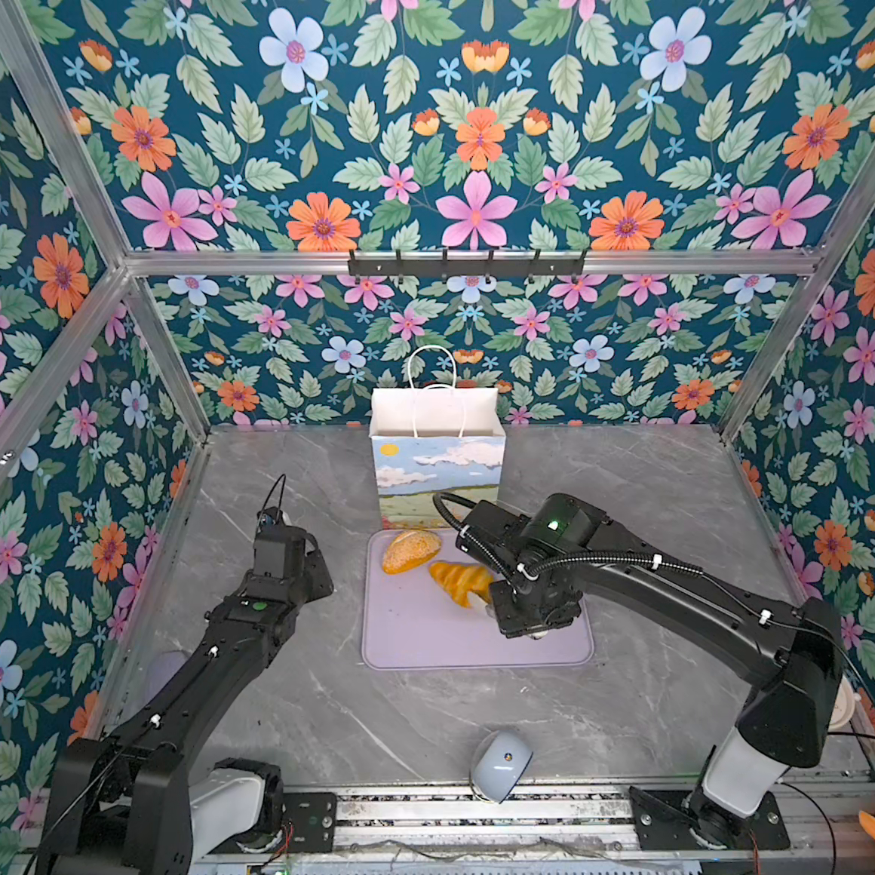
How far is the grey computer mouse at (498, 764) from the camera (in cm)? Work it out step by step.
Real size ≈ 8.6 cm
Edges: (481, 793), (516, 735)
Apparent size = √((516 - 481)² + (793 - 735)²) = 68 px
Focal length ≈ 550 px
Depth = focal length × real size / apparent size = 550 × 8.6 / 68 = 69.6 cm
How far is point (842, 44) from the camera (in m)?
0.719
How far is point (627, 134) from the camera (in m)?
0.803
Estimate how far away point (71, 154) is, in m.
0.807
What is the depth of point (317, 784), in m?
0.804
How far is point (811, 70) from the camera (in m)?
0.748
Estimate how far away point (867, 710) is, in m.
0.892
